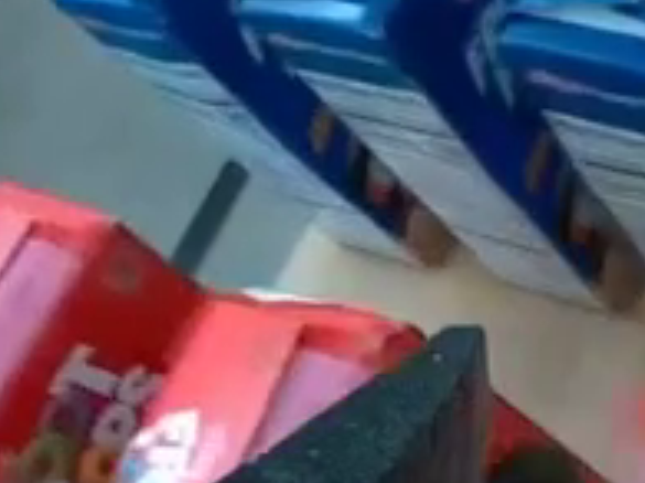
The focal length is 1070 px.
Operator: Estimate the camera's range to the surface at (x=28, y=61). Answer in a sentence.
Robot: Relative to the camera, the surface at (x=28, y=61) sits at a depth of 2368 mm.
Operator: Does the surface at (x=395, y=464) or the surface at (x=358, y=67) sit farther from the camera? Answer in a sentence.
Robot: Of the surface at (x=395, y=464) and the surface at (x=358, y=67), the more remote from the camera is the surface at (x=358, y=67).
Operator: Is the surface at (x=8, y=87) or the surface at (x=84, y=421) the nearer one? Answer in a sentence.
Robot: Of the surface at (x=8, y=87) and the surface at (x=84, y=421), the camera is closer to the surface at (x=84, y=421).
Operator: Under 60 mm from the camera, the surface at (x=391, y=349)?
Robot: No
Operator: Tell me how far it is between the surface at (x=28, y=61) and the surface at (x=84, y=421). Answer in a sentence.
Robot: The Euclidean distance from the surface at (x=28, y=61) to the surface at (x=84, y=421) measures 2259 mm.
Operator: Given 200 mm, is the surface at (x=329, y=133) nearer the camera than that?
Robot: No
